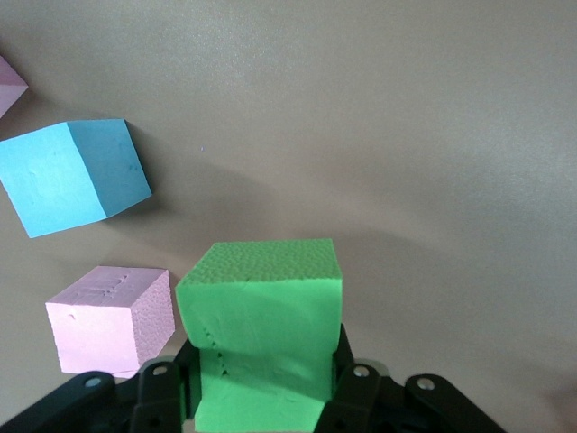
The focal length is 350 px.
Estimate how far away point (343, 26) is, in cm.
22.0
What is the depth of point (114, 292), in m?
0.253
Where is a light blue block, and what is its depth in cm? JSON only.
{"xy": [70, 175], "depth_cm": 20.8}
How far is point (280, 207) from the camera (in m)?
0.262
